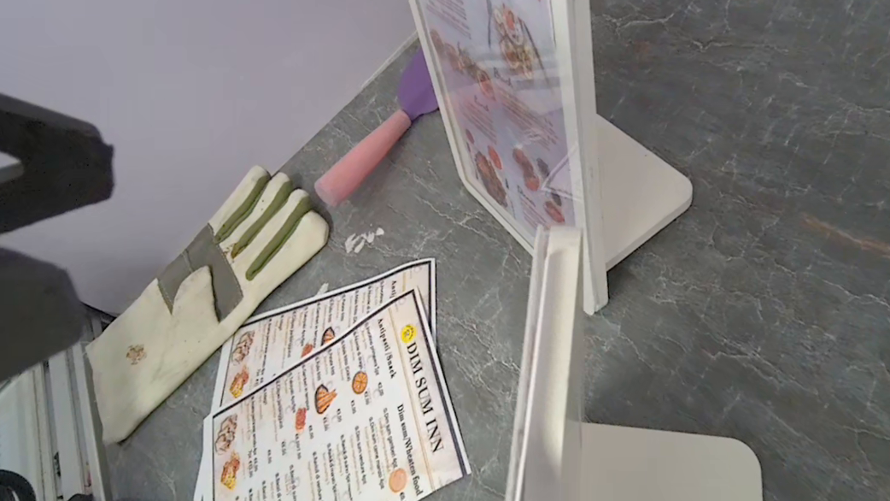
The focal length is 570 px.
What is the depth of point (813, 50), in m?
0.390
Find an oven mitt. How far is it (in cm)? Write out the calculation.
Location: (262, 236)
Edges: (95, 393), (303, 192)
Span in the image = sqrt((303 - 95)^2 + (393 - 192)^2) = 289 px
Real span ≈ 25.9 cm
Depth = focal length * real span / span in the image = 570 * 25.9 / 289 = 51.1 cm
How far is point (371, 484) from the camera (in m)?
0.375
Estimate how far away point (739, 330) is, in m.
0.329
